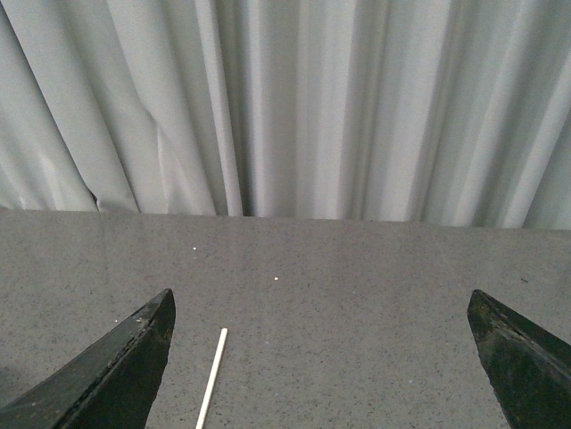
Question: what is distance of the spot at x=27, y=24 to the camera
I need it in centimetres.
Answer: 50.2 centimeters

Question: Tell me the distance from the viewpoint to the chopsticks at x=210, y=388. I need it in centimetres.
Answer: 38.3 centimeters

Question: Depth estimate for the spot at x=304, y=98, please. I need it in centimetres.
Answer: 61.6 centimeters

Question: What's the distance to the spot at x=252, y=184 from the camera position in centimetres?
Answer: 69.7 centimeters

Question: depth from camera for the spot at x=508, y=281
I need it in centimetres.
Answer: 53.4 centimeters

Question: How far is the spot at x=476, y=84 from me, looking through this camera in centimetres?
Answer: 57.4 centimeters

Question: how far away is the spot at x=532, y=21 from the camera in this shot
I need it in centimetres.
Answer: 50.6 centimeters

